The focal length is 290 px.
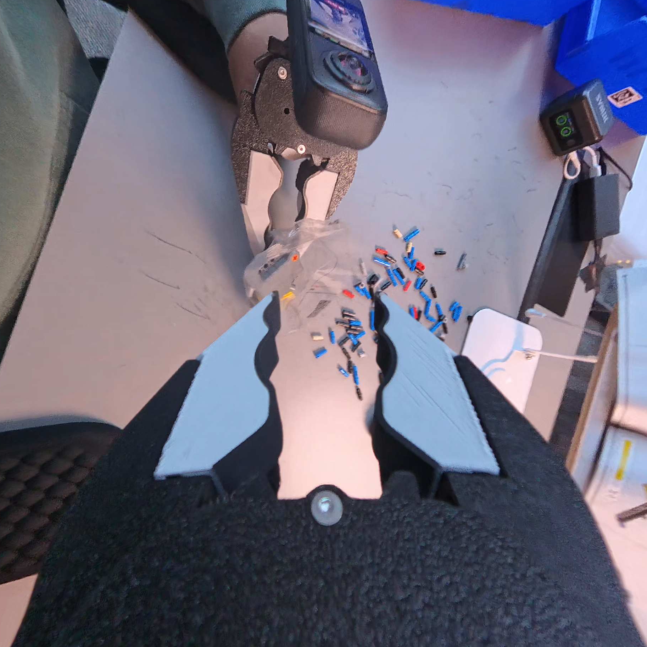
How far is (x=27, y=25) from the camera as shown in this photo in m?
0.203

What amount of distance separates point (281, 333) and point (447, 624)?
29.4cm

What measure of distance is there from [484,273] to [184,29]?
0.437 meters

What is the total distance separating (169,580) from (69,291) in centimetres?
29.8

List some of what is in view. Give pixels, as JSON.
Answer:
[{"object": "crumpled bag", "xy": [302, 264]}]

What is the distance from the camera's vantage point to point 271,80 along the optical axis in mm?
180

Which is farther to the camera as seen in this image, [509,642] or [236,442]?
[236,442]

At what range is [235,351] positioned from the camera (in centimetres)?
9.6

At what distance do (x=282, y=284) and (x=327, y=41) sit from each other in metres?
0.151

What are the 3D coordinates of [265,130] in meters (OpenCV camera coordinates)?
(-0.040, -0.133, 0.198)

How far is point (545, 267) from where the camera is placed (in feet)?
1.533

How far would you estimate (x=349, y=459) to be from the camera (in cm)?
37.3

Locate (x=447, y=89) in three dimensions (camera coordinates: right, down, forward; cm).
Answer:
(16.0, -30.2, 36.5)

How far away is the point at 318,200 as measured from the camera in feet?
0.796

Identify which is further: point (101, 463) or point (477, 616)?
point (101, 463)

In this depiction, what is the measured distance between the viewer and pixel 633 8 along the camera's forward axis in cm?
47.1

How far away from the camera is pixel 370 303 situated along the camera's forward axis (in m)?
0.361

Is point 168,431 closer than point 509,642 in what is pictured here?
No
